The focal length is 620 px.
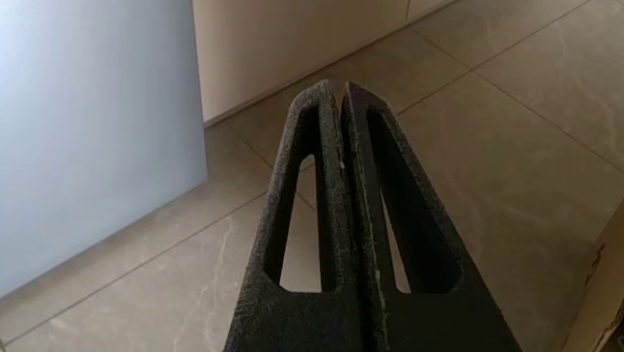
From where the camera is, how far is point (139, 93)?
98.2 cm

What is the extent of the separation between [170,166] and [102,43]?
32.4cm

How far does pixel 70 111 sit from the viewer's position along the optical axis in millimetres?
916

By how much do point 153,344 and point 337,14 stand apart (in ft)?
2.448

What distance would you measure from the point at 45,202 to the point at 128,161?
148mm

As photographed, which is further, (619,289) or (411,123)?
(411,123)

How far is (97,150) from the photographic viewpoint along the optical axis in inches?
39.45

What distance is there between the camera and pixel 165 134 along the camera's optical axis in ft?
3.559

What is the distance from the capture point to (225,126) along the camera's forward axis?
1.359 meters

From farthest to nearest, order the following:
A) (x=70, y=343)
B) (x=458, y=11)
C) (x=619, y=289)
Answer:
1. (x=458, y=11)
2. (x=70, y=343)
3. (x=619, y=289)

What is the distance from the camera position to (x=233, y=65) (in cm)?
121.5

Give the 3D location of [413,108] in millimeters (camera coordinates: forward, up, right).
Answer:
(1439, 157, 232)

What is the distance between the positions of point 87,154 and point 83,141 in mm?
27

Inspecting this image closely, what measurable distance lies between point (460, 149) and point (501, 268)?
11.42 inches

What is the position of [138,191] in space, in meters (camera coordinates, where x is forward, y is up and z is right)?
(1.133, -0.026, -0.311)

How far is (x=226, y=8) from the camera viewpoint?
1.104 metres

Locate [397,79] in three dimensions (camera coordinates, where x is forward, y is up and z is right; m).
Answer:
(1.491, 0.231, 0.203)

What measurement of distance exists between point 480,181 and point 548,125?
0.796 ft

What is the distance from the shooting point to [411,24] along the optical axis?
1620 millimetres

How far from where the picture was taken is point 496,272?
3.894ft

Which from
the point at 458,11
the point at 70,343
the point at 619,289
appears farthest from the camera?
the point at 458,11

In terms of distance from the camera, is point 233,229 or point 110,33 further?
point 233,229

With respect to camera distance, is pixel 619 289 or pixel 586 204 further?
pixel 586 204
